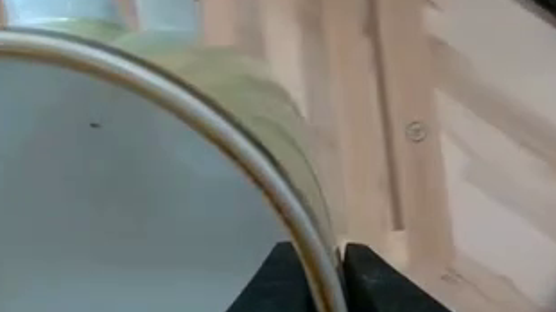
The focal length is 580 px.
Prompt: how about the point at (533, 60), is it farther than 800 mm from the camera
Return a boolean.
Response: false

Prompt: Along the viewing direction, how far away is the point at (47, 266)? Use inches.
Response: roughly 4.7 in

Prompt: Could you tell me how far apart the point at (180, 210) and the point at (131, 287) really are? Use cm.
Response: roughly 2.1 cm

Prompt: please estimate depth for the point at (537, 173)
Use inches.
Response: roughly 16.5 in

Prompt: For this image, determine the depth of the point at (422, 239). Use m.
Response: roughly 0.248 m

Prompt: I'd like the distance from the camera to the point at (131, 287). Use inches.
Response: roughly 4.7 in

